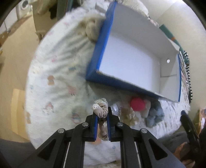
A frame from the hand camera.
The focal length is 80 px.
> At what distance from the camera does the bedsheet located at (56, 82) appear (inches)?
7.1 in or so.
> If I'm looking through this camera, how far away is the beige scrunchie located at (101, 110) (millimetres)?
Maybe 100 mm.
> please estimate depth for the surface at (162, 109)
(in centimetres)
I'd say 23.8 cm.
